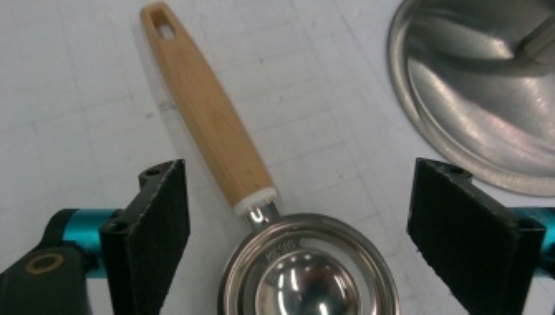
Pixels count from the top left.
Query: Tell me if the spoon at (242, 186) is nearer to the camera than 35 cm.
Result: yes
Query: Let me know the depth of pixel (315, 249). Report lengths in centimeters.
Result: 15.1 cm
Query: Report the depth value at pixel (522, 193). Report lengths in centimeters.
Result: 18.2 cm
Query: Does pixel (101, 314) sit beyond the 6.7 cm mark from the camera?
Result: yes
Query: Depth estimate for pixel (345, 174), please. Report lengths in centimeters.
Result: 17.7 cm
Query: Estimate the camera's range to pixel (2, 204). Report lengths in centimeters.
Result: 15.4 cm
